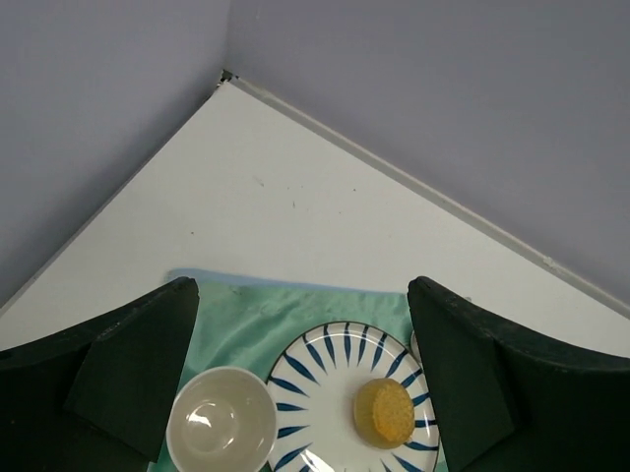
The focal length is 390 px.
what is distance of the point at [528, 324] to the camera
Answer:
55.8 centimetres
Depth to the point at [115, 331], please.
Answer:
9.1 centimetres
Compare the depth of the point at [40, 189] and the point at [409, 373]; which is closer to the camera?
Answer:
The point at [40, 189]
